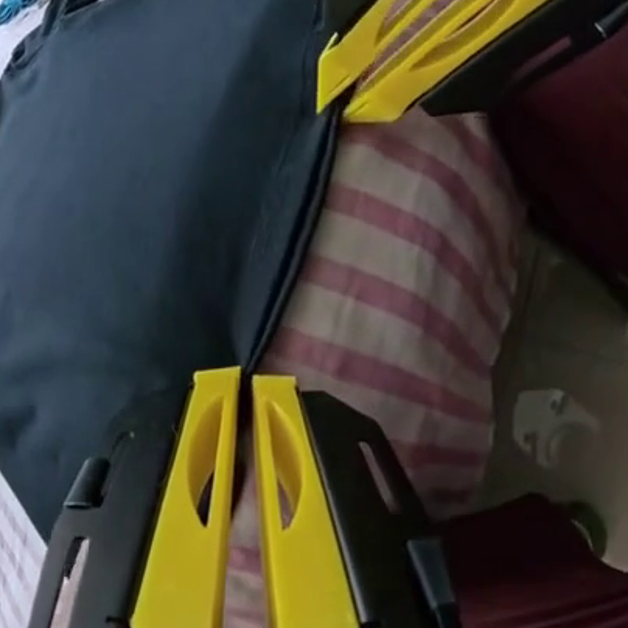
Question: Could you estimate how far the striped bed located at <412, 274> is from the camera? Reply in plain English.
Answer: Its depth is about 31.0 centimetres.

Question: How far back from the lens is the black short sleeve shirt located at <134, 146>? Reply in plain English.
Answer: 40.6 centimetres or so.

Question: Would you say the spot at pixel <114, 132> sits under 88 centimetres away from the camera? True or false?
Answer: True.

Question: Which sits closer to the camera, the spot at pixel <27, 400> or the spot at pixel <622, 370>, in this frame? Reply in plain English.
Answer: The spot at pixel <27, 400> sits closer.

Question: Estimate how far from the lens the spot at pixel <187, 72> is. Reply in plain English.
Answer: It's roughly 38.5 centimetres from the lens.

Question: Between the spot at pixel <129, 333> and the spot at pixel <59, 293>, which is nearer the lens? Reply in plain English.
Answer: The spot at pixel <129, 333>, it seems.

